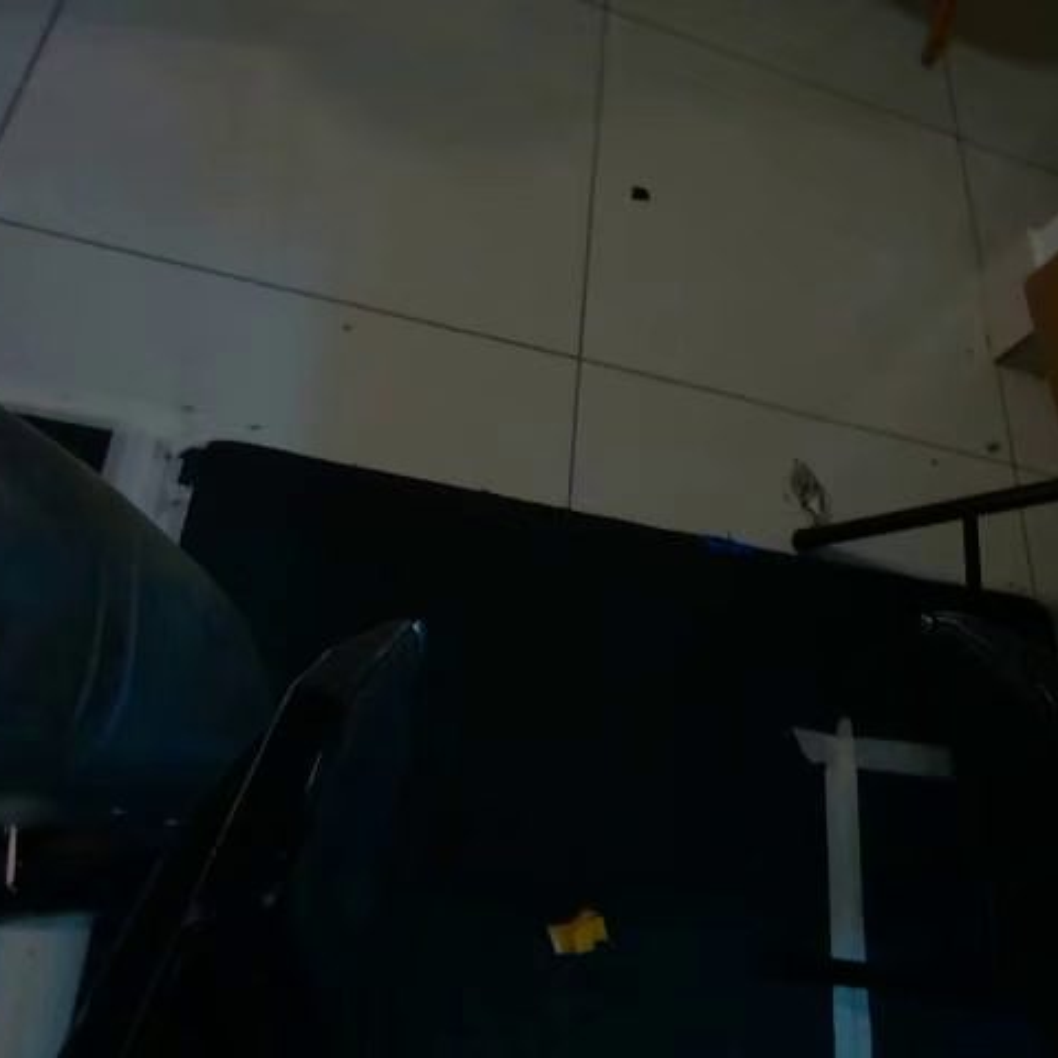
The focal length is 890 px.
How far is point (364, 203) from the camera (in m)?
0.936
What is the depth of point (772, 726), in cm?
85.9
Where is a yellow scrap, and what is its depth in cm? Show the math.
Location: (578, 933)
Edge pixels: (552, 946), (604, 922)
Apparent size = √((604 − 552)² + (946 − 922)²) = 57 px
Actual size ≈ 4.6 cm
Depth = focal length × actual size ÷ apparent size = 890 × 4.6 ÷ 57 = 71.8 cm
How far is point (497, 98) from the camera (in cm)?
104.2
